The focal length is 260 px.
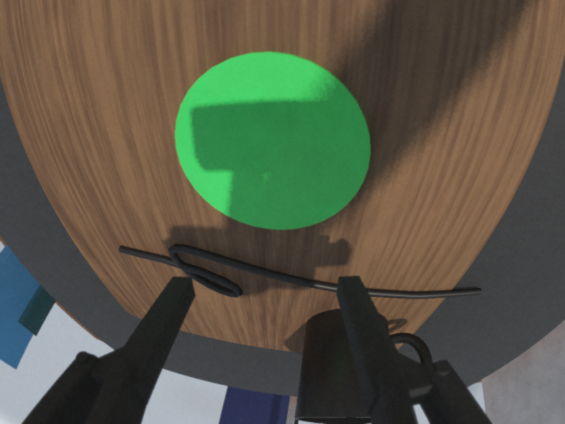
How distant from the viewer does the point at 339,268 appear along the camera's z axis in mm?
176

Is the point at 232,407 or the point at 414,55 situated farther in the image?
the point at 232,407

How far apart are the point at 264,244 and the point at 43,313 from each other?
8.912 feet

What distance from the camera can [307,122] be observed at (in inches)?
4.31

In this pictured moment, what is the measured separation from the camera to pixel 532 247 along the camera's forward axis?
0.139 metres

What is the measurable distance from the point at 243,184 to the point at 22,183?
25.3cm

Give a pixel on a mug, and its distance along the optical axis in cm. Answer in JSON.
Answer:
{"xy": [336, 372], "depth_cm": 16.9}

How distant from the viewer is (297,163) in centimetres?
12.4

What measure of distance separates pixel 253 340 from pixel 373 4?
1.061 feet

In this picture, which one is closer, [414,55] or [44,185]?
[414,55]

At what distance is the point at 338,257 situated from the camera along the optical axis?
0.554 feet

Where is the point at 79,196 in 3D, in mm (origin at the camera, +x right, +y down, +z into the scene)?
(-165, -13, 171)

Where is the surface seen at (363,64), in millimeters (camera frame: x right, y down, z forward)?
(33, -60, 92)

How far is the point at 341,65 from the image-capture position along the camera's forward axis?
9.5 centimetres

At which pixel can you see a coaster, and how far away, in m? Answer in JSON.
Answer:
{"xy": [273, 140], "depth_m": 0.118}

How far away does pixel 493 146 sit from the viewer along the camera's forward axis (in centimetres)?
10.1

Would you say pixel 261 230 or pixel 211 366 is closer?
pixel 261 230

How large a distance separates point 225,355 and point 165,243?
259mm

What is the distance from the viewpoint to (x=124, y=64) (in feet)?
0.333
